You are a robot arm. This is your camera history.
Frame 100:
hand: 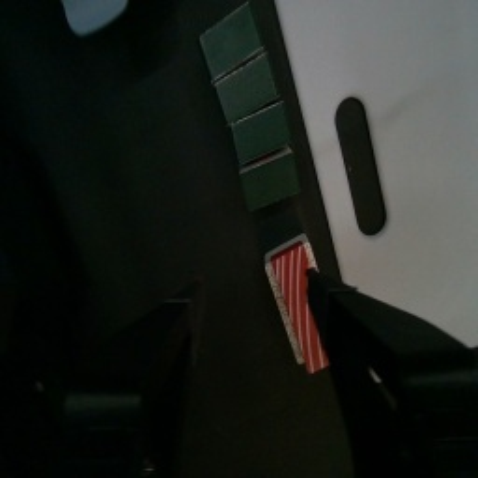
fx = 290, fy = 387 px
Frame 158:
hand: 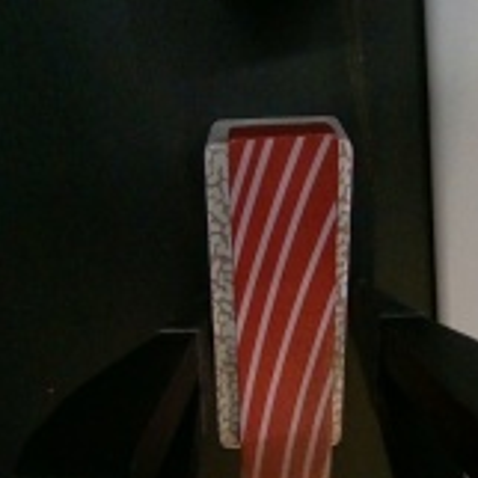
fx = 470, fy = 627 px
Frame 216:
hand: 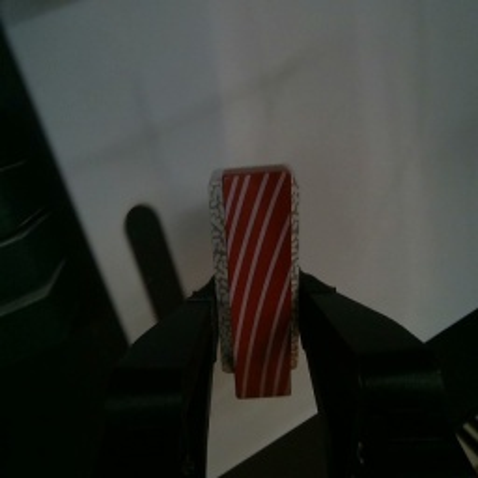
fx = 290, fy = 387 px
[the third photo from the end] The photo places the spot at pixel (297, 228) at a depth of 24.3 cm.
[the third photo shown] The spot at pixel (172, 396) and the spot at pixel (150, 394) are 0.5 cm apart.
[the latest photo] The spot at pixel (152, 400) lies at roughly 7.0 cm from the camera.
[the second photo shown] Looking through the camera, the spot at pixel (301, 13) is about 13.0 cm away.
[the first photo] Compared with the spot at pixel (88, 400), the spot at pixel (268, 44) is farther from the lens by 15.1 cm.
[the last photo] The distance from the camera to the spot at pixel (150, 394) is 7.0 cm.
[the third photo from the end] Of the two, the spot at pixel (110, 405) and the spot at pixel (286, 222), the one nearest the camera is the spot at pixel (110, 405).
